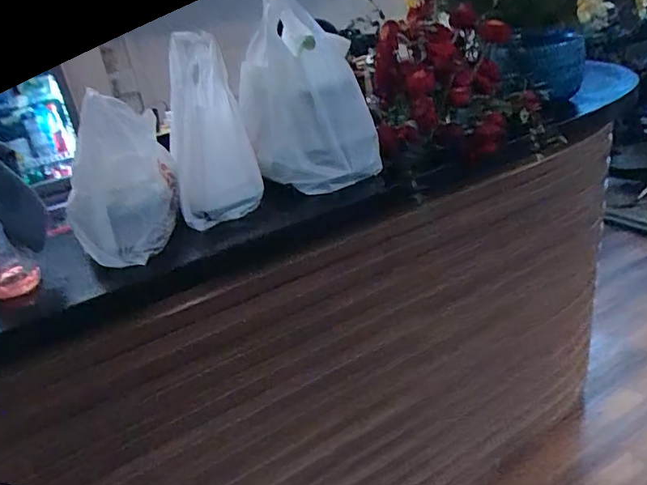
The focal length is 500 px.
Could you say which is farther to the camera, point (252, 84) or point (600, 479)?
point (600, 479)

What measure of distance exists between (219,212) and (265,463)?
0.560 metres

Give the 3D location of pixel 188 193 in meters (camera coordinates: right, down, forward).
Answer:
(-0.267, -0.097, 0.987)

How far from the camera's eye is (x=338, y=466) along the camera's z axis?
48.43 inches

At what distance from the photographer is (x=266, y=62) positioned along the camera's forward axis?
0.923 metres

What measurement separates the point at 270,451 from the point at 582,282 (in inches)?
38.86

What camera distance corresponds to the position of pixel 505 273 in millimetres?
1326

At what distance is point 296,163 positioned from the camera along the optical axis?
913 mm

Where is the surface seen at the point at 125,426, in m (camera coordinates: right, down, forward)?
(-0.338, 0.315, 0.852)

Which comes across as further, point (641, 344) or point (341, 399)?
point (641, 344)

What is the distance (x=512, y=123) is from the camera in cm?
104.5

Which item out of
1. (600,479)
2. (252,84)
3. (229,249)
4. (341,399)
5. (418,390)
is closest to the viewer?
(229,249)

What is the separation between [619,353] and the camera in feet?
6.618

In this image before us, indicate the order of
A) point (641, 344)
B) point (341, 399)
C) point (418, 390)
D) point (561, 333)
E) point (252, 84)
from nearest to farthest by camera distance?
1. point (252, 84)
2. point (341, 399)
3. point (418, 390)
4. point (561, 333)
5. point (641, 344)

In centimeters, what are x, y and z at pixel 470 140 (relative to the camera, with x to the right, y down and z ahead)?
(29.0, -20.2, 99.9)

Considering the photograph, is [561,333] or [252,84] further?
[561,333]

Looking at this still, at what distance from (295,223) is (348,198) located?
120mm

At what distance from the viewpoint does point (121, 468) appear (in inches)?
34.38

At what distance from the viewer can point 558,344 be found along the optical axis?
1.461 m

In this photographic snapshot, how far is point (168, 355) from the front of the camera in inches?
33.64

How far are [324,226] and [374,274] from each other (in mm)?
184

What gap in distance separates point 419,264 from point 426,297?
0.102m

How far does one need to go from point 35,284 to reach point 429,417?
1.009 metres
